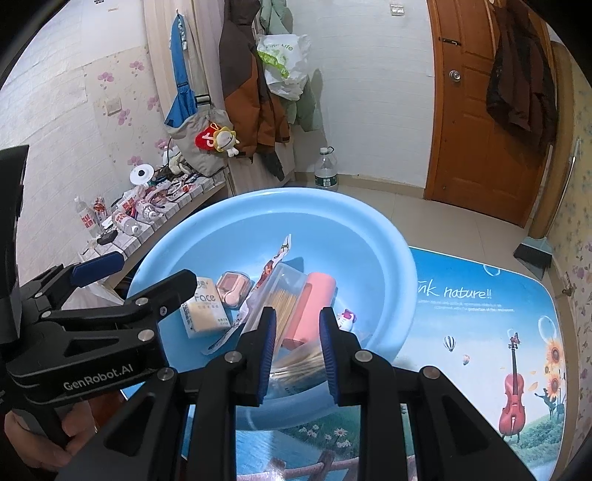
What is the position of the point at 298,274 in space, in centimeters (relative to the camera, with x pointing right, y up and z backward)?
(0.2, -1.9, -22.1)

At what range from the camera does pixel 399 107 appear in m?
1.069

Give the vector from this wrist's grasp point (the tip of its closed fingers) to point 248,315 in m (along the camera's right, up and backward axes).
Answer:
(-0.043, -0.017, -0.063)

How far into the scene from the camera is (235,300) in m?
0.246

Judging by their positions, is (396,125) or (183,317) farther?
(396,125)

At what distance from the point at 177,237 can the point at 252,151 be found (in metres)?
0.890

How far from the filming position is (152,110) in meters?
0.886

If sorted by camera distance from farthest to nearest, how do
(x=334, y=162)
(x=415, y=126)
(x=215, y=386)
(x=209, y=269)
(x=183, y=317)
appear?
1. (x=334, y=162)
2. (x=415, y=126)
3. (x=209, y=269)
4. (x=183, y=317)
5. (x=215, y=386)

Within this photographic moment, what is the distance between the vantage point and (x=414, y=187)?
136.7cm

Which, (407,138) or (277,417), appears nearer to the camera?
(277,417)

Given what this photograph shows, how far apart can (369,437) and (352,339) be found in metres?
0.050

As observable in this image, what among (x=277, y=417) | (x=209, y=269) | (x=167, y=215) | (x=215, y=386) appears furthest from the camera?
(x=167, y=215)

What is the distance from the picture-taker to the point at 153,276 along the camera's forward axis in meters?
0.197

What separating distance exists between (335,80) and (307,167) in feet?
2.346

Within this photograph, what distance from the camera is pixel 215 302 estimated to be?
233mm

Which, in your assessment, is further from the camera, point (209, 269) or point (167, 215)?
point (167, 215)

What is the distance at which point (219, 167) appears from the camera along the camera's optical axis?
3.097ft

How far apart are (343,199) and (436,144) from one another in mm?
1340

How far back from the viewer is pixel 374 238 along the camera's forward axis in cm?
20.9

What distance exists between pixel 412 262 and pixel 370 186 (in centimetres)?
151.4

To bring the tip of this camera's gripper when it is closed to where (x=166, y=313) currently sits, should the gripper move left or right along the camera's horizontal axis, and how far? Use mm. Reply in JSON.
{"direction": "left", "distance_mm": 69}

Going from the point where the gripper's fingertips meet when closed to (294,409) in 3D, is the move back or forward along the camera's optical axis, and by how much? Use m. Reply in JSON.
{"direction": "back", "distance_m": 0.034}

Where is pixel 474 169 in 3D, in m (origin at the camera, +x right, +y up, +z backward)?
(1.151, 0.550, -1.054)

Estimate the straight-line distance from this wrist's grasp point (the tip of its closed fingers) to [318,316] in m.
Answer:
0.087

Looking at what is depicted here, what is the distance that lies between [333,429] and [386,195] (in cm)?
153.6

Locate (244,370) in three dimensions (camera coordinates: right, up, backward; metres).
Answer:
(-0.019, -0.042, -0.074)

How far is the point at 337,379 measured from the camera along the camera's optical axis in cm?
6.9
